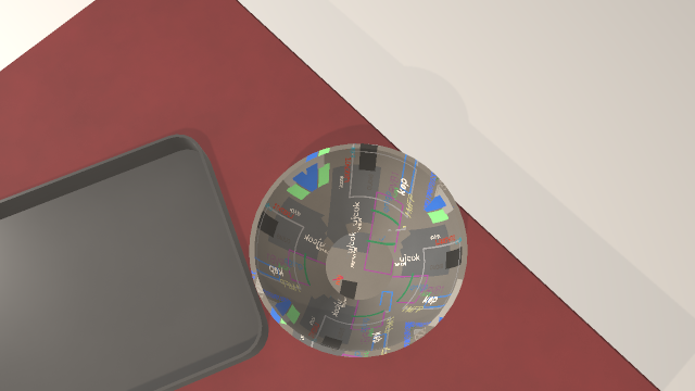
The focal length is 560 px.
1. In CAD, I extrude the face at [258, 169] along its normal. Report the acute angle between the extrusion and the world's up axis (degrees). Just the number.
0
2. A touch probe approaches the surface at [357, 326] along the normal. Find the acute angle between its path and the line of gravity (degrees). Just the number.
56
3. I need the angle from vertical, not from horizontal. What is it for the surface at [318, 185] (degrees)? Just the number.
27
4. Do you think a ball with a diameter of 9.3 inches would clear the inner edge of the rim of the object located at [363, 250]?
no
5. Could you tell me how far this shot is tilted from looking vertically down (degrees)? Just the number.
18
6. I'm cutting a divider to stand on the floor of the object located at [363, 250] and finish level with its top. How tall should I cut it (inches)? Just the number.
2.8
